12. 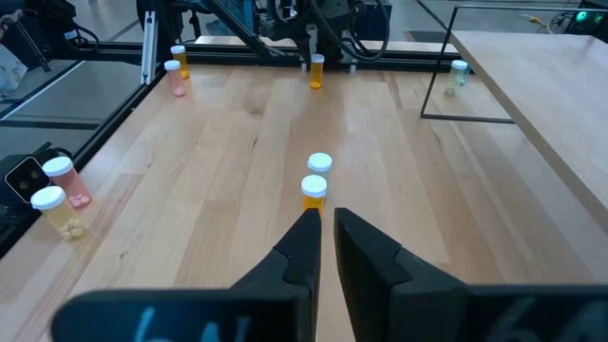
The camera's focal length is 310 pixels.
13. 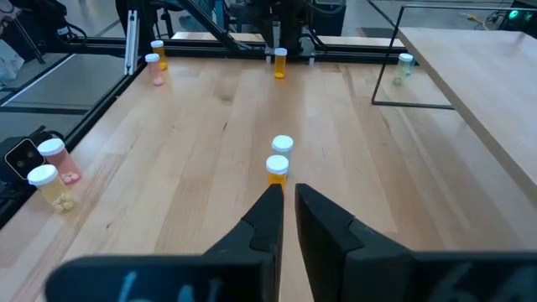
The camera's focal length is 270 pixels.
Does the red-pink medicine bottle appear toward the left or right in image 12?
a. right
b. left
b.
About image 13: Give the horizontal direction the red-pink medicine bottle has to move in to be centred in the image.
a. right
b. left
a.
